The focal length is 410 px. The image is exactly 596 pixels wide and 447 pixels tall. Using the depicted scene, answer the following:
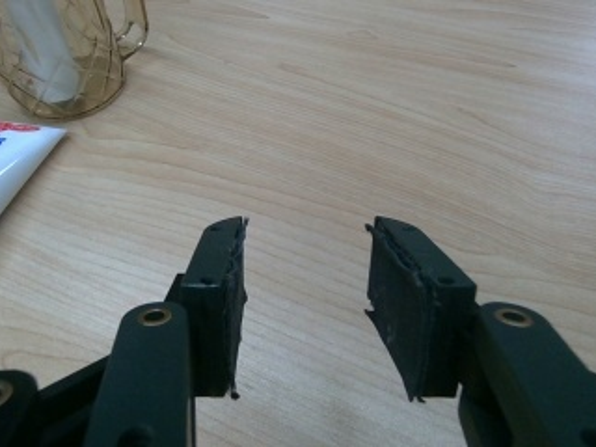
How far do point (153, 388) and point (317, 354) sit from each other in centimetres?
11.4

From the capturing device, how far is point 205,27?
0.984ft

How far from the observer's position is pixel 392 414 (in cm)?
14.8

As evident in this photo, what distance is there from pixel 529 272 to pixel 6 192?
24.6cm

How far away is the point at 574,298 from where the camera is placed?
0.175 meters

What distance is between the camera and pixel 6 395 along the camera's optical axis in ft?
0.173

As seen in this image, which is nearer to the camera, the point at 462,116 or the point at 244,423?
the point at 244,423

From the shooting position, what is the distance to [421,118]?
24.0cm

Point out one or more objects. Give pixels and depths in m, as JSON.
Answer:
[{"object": "cup", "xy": [54, 49], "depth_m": 0.206}]

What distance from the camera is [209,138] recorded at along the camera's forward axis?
0.229 metres

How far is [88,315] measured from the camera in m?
0.166

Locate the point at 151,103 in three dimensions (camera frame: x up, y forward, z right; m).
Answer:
(0.075, 0.247, -0.091)

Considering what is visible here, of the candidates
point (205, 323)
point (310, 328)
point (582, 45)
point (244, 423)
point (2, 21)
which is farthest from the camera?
point (582, 45)

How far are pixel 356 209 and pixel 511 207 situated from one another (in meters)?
0.075

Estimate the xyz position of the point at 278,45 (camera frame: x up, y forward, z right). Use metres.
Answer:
(0.125, 0.284, -0.014)

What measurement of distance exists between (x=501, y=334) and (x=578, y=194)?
17.9 cm

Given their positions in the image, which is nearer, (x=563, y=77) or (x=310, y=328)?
(x=310, y=328)

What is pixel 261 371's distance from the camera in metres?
0.155
